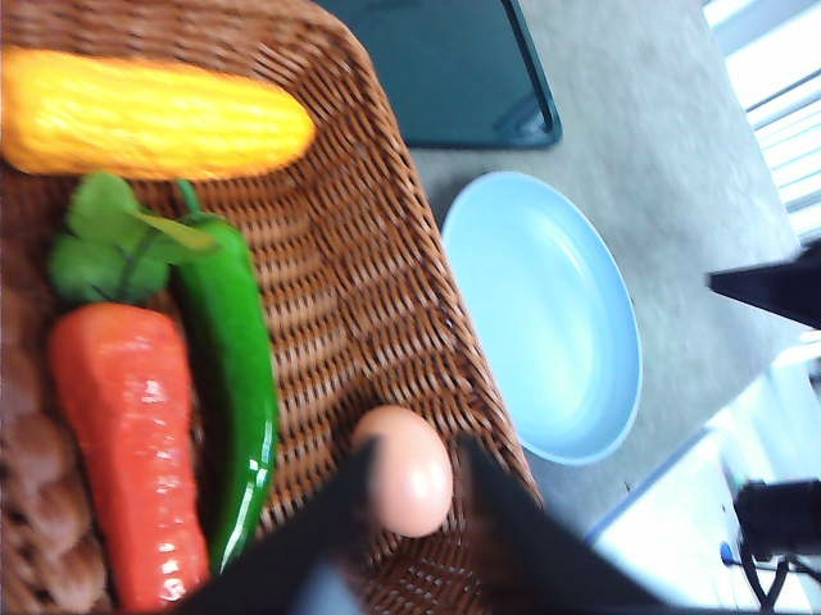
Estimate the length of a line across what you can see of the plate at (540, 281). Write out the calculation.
True span ≈ 20.7 cm
Edge pixels: (498, 172), (606, 453)
Apparent span = √((606 - 498)² + (453 - 172)²) = 301 px
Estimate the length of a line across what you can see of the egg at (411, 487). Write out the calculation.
True span ≈ 5.9 cm
Edge pixels: (387, 405), (425, 534)
Apparent span = √((425 - 387)² + (534 - 405)²) = 134 px
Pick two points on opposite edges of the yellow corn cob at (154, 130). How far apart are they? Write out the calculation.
True span ≈ 4.5 cm
Edge pixels: (150, 178), (161, 61)
Apparent span = √((161 - 150)² + (178 - 61)²) = 118 px
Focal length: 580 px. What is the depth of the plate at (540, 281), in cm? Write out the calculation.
Distance = focal length · true span / apparent span = 580 · 20.7 / 301 = 39.9 cm
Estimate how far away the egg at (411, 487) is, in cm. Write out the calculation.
Distance = focal length · true span / apparent span = 580 · 5.9 / 134 = 25.5 cm
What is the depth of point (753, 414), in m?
0.603
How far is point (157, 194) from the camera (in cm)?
24.8
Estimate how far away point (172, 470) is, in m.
0.201
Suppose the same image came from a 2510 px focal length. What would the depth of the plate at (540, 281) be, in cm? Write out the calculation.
Distance = focal length · true span / apparent span = 2510 · 20.7 / 301 = 172.6 cm
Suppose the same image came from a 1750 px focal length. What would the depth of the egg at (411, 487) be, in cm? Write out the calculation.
Distance = focal length · true span / apparent span = 1750 · 5.9 / 134 = 77.1 cm
